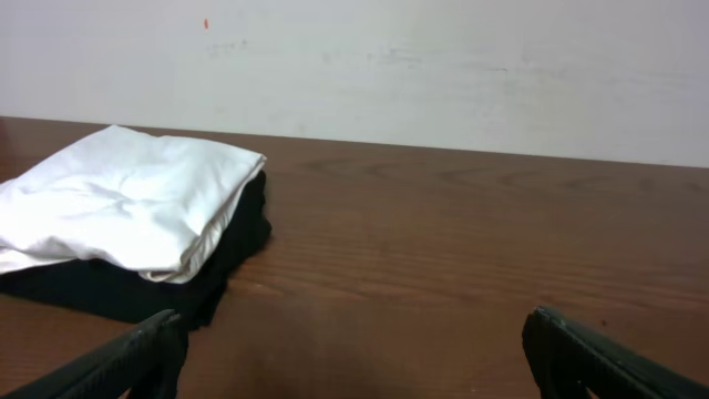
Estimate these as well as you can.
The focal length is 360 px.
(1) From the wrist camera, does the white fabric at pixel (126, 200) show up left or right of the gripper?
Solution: left
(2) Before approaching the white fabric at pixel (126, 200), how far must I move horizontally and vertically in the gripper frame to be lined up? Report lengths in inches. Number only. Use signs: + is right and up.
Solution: [-7.0, -1.9]
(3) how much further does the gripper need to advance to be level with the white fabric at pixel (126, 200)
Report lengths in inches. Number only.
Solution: 6.9
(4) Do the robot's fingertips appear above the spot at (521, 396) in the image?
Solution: yes
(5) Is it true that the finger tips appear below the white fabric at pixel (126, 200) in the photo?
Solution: yes
